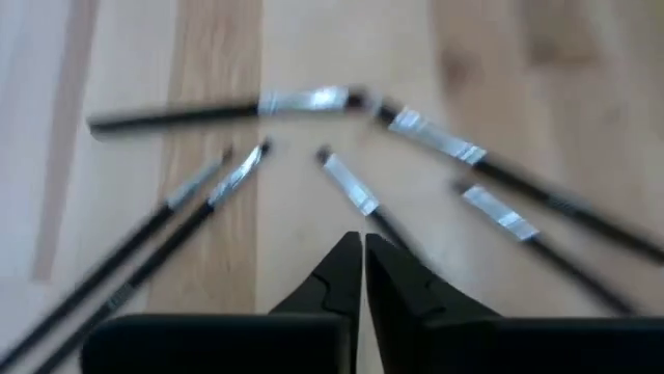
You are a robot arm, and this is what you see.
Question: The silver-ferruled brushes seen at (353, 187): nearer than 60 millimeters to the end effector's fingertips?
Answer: yes

